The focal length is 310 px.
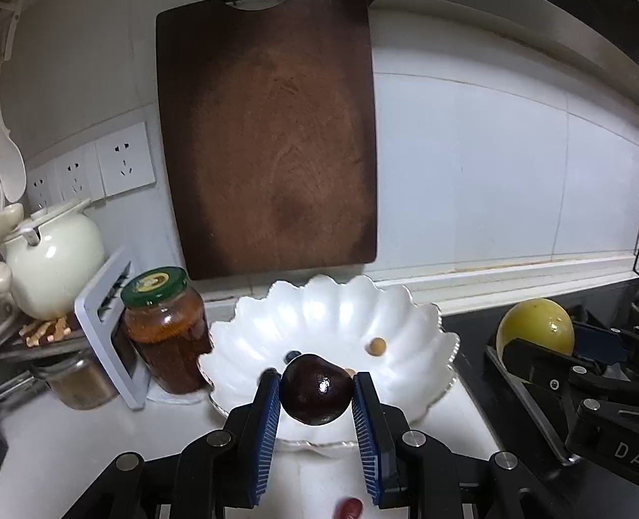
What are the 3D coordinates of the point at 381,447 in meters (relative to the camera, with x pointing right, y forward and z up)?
(0.016, 0.066, -0.046)

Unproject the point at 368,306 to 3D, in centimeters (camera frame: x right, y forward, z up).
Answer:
(7.1, 43.7, -6.6)

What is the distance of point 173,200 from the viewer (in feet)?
1.22

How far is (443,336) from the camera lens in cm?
32.8

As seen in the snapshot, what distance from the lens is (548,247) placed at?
0.51m

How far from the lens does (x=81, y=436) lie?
0.26m

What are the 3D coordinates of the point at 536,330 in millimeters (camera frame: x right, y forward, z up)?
(112, 128, -32)

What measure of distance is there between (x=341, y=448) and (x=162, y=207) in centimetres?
38.1

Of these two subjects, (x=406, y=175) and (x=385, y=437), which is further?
(x=406, y=175)

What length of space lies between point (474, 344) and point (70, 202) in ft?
1.86

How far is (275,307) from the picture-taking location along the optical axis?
1.407 ft

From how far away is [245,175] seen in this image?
0.37 metres

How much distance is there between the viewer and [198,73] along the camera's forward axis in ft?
1.02

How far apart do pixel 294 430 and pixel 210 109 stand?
14.90 inches

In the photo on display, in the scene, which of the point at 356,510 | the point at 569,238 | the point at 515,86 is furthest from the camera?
the point at 569,238

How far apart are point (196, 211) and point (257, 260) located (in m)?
0.11

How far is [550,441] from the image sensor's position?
216 millimetres

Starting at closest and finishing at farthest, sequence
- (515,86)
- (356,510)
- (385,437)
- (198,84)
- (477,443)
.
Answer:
1. (385,437)
2. (356,510)
3. (477,443)
4. (198,84)
5. (515,86)

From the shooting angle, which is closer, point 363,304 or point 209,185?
point 209,185

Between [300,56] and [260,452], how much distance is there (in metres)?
0.39

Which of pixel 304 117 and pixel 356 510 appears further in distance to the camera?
pixel 304 117

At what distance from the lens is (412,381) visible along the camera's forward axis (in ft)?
1.07

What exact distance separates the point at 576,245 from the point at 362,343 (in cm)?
54.7
